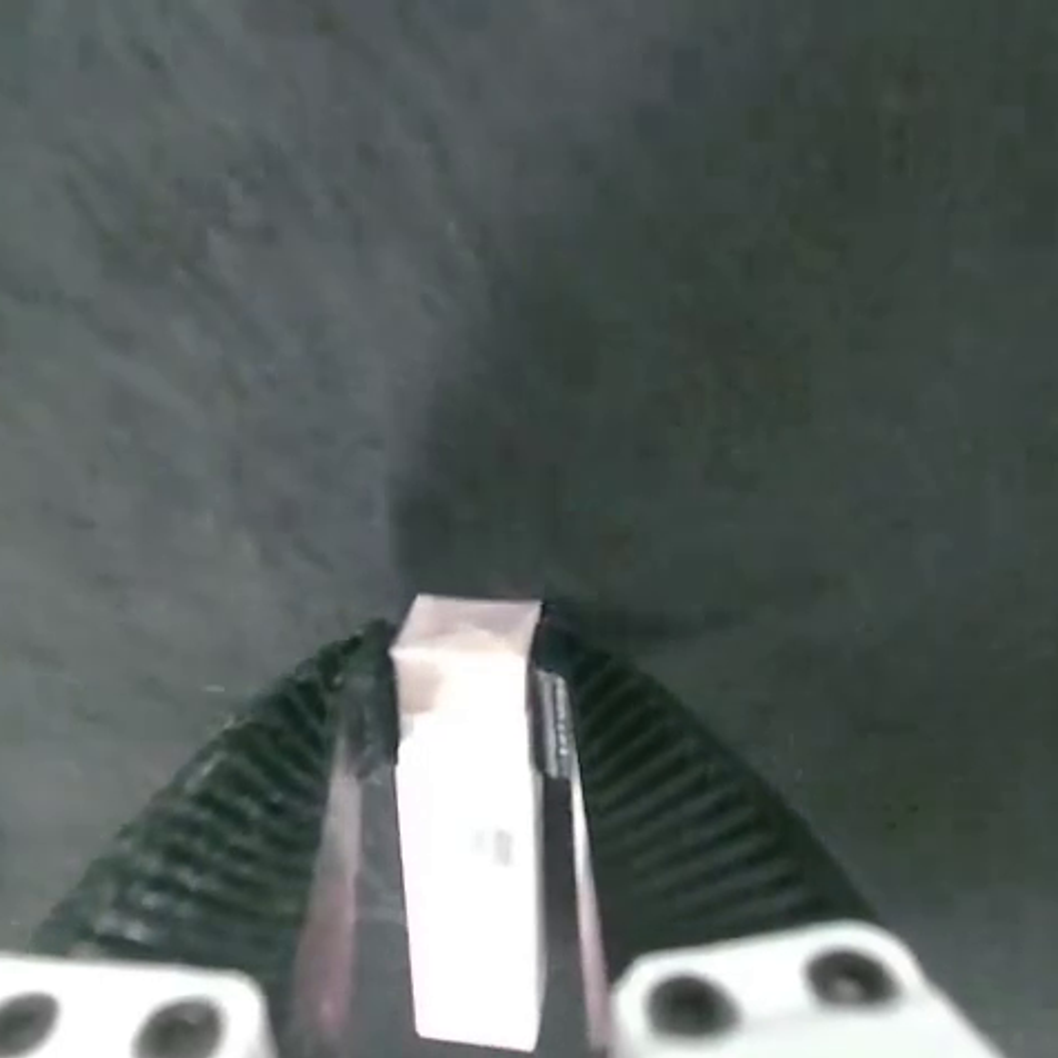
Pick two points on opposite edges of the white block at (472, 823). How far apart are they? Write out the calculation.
Real size ≈ 1.8 cm
Endpoints: (398, 825), (538, 823)
Size in pixels = √((538 - 398)² + (825 - 823)²) = 140 px
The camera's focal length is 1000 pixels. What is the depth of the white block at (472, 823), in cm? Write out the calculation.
Distance from the camera = focal length · real size / size in pixels = 1000 · 1.8 / 140 = 12.9 cm
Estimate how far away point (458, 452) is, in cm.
11.3
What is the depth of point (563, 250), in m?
0.101
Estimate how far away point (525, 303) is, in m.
0.104
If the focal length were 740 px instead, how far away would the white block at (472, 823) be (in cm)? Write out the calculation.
Distance from the camera = focal length · real size / size in pixels = 740 · 1.8 / 140 = 9.5 cm
